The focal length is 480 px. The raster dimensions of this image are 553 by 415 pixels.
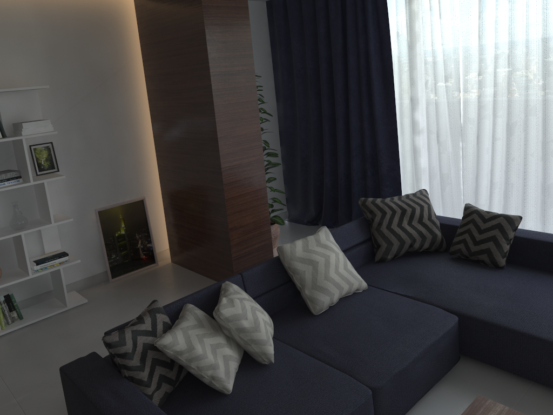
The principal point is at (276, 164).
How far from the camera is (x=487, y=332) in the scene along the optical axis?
263cm

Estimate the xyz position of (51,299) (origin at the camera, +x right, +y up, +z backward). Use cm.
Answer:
(-194, -115, -411)

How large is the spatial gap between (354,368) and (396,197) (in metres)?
1.63

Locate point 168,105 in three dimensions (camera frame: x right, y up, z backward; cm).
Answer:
(-95, 53, -422)

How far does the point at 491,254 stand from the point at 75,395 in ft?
8.55

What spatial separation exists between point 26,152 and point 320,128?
2866mm

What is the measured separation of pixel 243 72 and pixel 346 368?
2433 mm

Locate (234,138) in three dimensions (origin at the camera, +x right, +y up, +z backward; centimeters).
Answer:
(-35, 21, -388)

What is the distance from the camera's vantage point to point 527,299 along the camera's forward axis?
2.75 m

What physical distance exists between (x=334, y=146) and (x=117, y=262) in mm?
2463

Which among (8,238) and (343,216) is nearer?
(8,238)

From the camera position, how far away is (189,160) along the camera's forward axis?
13.6ft

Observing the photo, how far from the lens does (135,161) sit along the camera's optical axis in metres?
4.56

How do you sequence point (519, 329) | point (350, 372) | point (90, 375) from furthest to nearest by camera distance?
1. point (519, 329)
2. point (350, 372)
3. point (90, 375)

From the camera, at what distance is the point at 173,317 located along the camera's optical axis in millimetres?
2480

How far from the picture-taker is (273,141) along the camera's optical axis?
18.4 feet

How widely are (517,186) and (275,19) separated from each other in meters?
3.00

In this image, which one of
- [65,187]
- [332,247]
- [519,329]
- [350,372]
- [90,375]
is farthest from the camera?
[65,187]

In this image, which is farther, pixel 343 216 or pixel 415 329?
pixel 343 216

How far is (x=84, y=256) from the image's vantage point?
4292 millimetres

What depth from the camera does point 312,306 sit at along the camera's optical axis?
2.80 m

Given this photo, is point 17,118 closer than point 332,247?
No

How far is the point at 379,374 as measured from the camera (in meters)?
2.26
